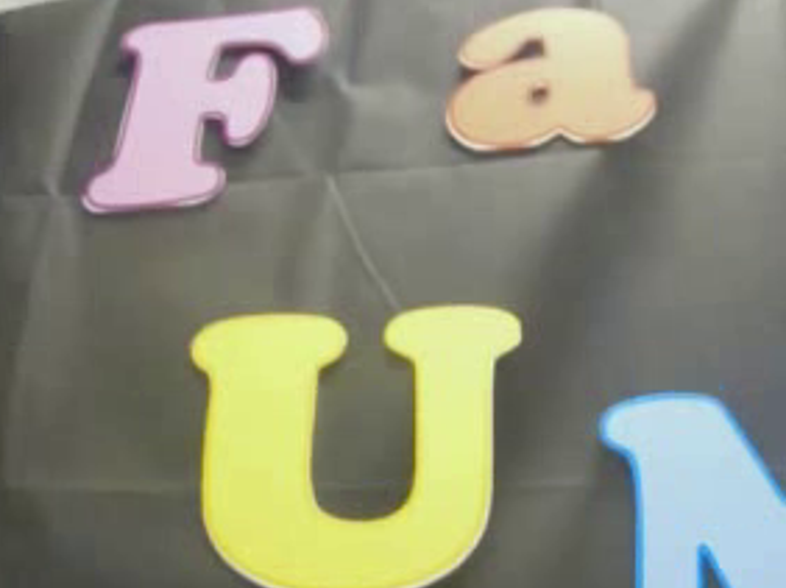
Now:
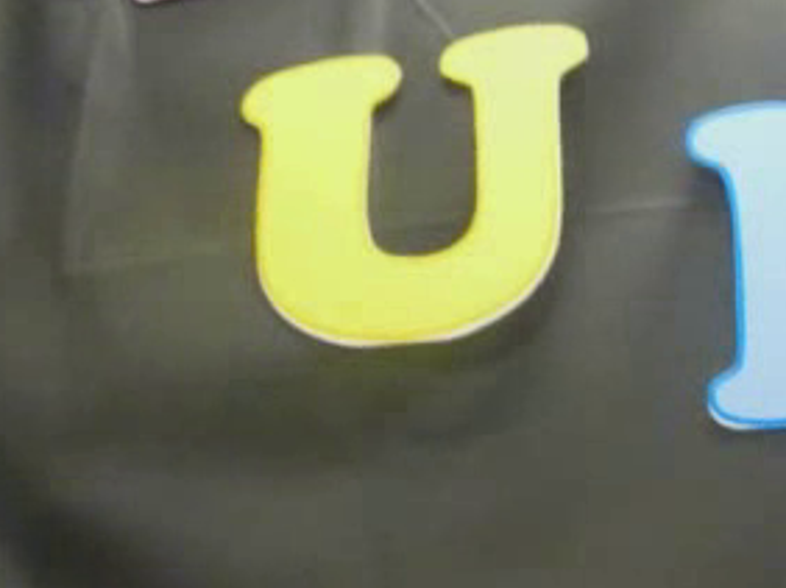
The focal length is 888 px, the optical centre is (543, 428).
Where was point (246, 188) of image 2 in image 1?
[193, 432]
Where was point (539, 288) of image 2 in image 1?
[467, 559]
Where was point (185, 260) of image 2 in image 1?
[129, 492]
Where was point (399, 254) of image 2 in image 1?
[340, 516]
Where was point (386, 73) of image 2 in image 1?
[332, 337]
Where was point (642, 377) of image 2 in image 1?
out of view
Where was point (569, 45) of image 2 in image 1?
[505, 330]
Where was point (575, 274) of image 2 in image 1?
[497, 541]
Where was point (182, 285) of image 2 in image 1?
[126, 515]
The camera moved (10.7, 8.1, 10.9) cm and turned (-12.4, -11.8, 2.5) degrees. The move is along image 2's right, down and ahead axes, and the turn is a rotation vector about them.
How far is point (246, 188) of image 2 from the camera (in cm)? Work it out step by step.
Same point in image 1: (193, 432)
Lens distortion: too large to triangulate
Depth ≈ 80.9 cm
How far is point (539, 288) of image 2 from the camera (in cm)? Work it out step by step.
Same point in image 1: (467, 559)
Lens distortion: too large to triangulate
Depth ≈ 75.2 cm
